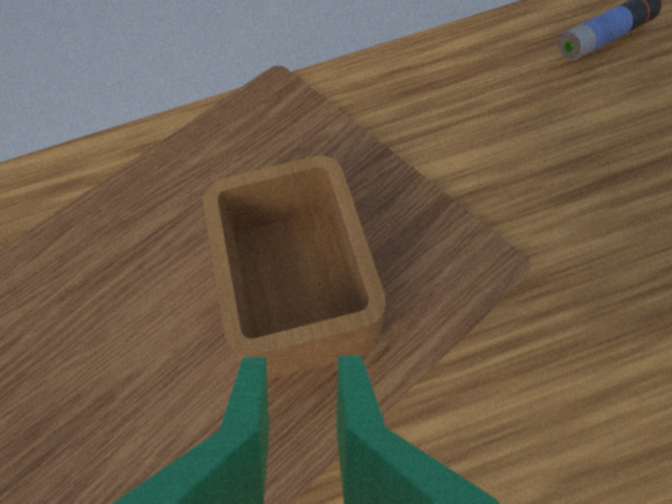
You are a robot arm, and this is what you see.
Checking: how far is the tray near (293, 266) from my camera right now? Approximately 25.7 cm
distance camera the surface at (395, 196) Approximately 27.8 cm
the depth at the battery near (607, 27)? Approximately 31.2 cm
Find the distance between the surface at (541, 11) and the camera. Approximately 34.6 cm
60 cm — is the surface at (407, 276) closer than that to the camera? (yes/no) Yes
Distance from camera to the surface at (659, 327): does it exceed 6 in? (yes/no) Yes
